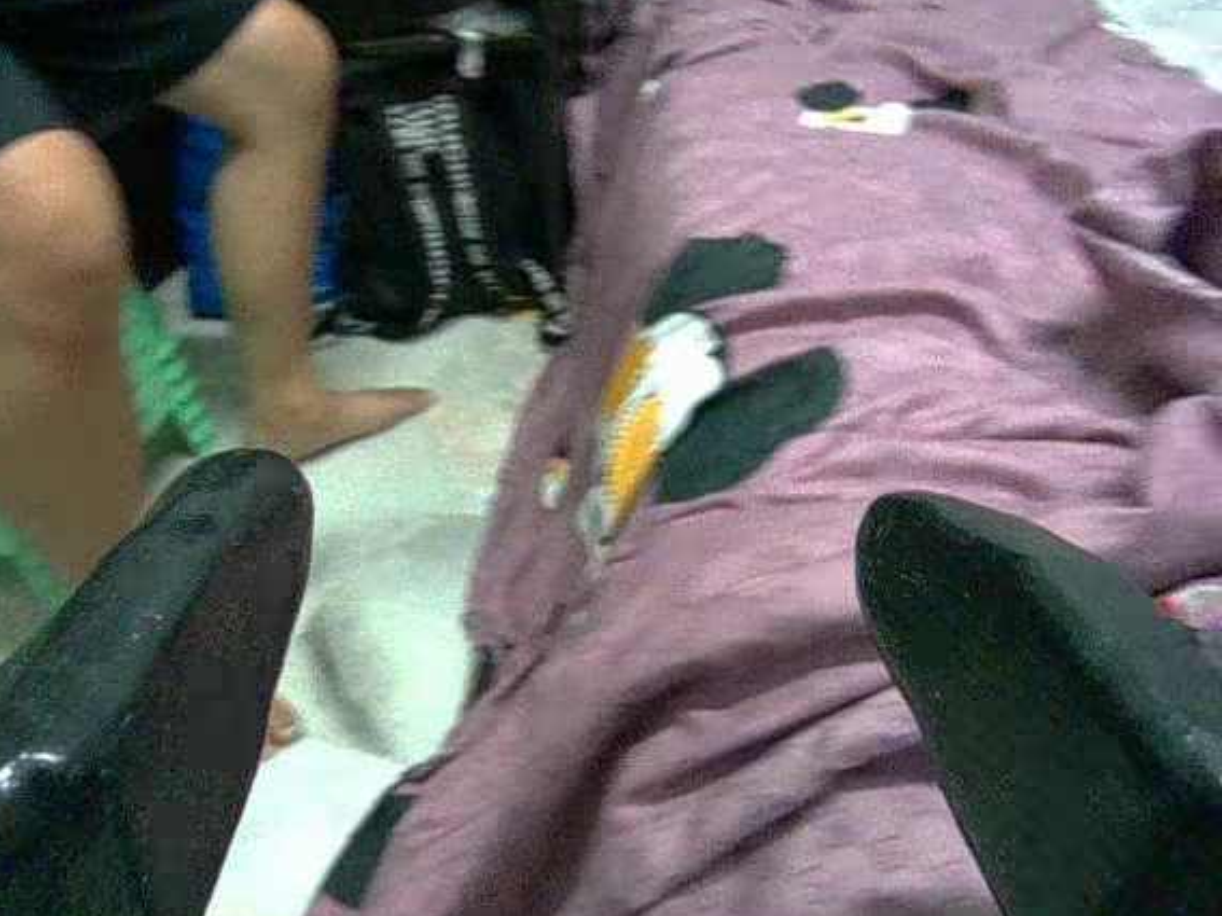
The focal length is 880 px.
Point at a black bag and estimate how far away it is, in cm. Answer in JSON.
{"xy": [442, 199], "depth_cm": 118.9}
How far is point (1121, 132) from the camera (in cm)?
60.1
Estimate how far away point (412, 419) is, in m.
1.140
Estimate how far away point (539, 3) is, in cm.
106.2
